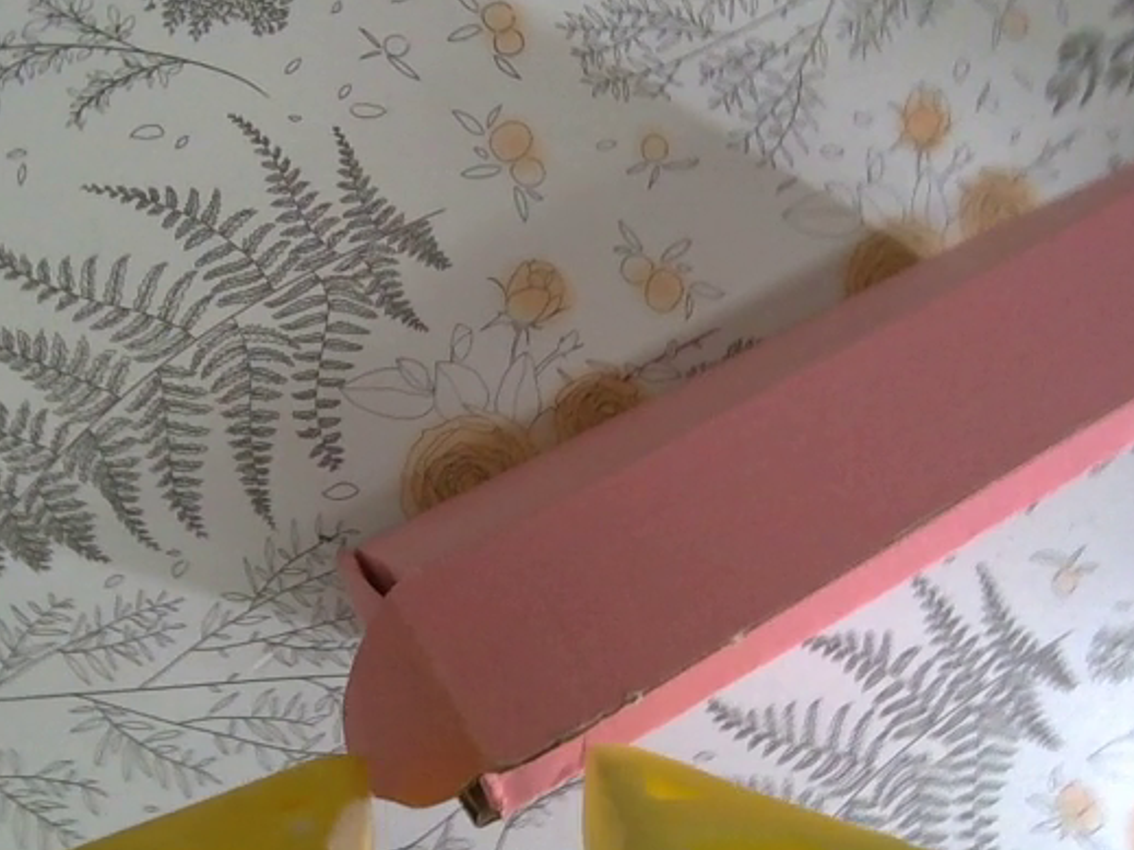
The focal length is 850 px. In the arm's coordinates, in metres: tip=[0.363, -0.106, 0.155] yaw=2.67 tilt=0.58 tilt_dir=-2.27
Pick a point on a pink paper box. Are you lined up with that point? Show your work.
Pink paper box: pixel (573, 601)
Spot straight below the gripper: (463, 769)
Error right in the picture ≈ 0.016 m
Error up in the picture ≈ 0.021 m
Picture right, in the arm's axes = (cos(yaw), sin(yaw)) = (cos(2.67), sin(2.67)) = (-0.891, 0.454)
Picture up, in the arm's axes = (-sin(yaw), cos(yaw)) = (-0.454, -0.891)
Move = error right × picture right + error up × picture up = 0.016 × (-0.891, 0.454) + 0.021 × (-0.454, -0.891) = (-0.024, -0.011) m
Goal = tip + move = (0.363, -0.106) + (-0.024, -0.011) = (0.339, -0.117) m
Distance to move = √((-0.024)² + (-0.011)²) = 0.026 m
Lined up (within 0.02 m)? 0.026 ≥ 0.02, so no
